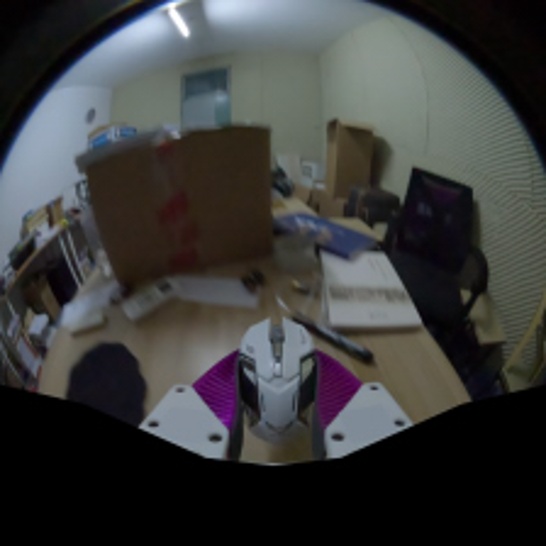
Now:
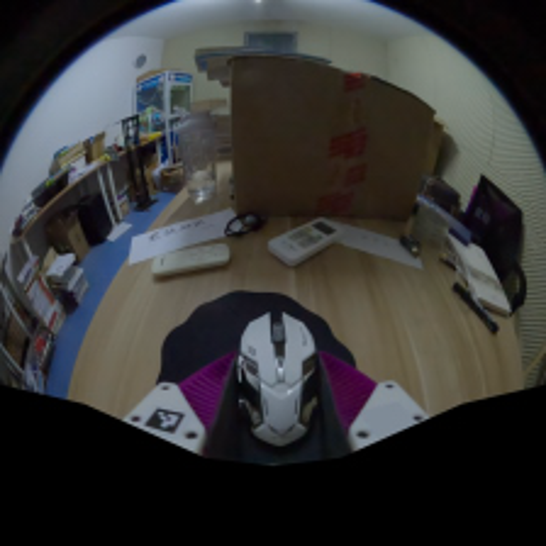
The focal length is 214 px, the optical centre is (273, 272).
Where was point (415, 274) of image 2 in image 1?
[241, 314]
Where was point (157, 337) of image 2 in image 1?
[68, 368]
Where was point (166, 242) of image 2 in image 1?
[79, 308]
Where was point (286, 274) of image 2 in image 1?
[129, 328]
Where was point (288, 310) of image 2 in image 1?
[121, 353]
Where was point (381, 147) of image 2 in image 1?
[205, 199]
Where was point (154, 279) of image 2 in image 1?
[71, 336]
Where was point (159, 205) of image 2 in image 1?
hidden
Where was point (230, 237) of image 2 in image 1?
[110, 303]
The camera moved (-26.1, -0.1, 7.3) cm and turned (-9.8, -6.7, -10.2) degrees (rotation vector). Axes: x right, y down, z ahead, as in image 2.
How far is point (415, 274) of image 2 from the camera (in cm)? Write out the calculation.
Match in image 1: (241, 314)
Lens distortion: too large to triangulate
Estimated depth ~ 30.5 cm
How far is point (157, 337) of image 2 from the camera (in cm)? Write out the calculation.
Match in image 1: (68, 368)
Lens distortion: too large to triangulate
Estimated depth ~ 21.3 cm
